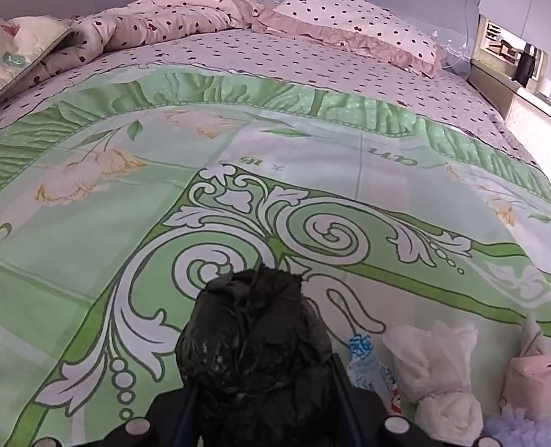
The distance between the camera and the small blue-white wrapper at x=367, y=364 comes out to 16 centimetres.
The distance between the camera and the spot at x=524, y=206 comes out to 35 centimetres.
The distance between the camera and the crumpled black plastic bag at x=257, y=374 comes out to 9 centimetres.
